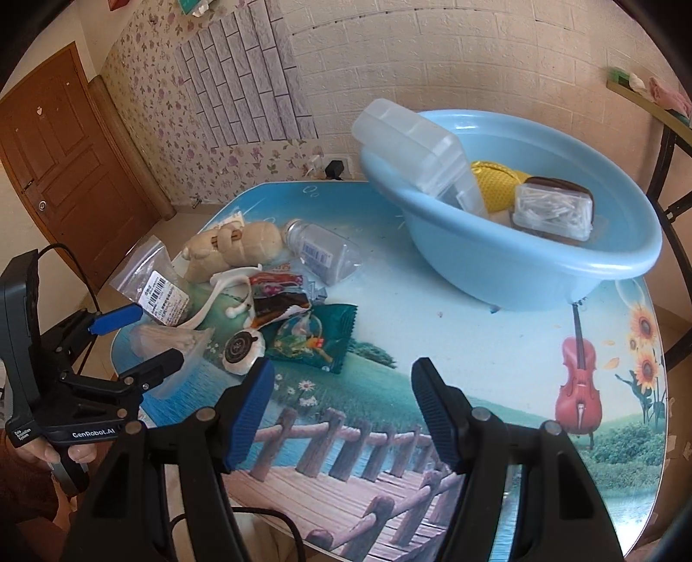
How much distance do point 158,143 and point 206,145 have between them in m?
0.55

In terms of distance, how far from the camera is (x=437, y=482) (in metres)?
0.11

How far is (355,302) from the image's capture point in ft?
0.68

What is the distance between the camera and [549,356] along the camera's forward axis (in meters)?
0.14

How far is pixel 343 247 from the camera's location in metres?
0.20

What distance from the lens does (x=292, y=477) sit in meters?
0.13

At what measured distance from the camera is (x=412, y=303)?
0.20 meters

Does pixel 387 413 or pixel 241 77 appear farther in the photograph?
pixel 241 77

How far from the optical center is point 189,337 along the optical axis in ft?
0.67

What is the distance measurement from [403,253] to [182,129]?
1.47m

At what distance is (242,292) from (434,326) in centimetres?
17.5

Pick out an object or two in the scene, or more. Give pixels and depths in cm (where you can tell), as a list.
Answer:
- blue basin [519,260]: 9.2 cm
- clear plastic box [415,147]

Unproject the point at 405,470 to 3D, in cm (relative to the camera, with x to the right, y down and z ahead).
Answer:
(3.5, 10.2, 12.3)

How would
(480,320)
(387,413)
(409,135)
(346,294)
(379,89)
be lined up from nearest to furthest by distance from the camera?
(409,135)
(387,413)
(480,320)
(346,294)
(379,89)

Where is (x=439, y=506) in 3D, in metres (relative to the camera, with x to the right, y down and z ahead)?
(0.053, 0.119, 0.104)

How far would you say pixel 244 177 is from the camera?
1150 millimetres

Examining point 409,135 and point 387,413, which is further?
point 387,413

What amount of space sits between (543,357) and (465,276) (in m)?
0.09
